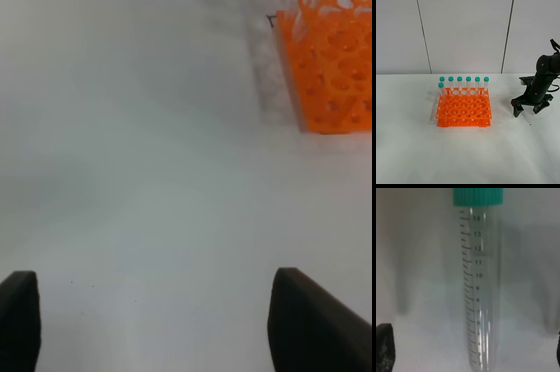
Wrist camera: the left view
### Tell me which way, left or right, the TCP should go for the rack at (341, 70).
right

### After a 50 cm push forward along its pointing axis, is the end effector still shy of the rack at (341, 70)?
no

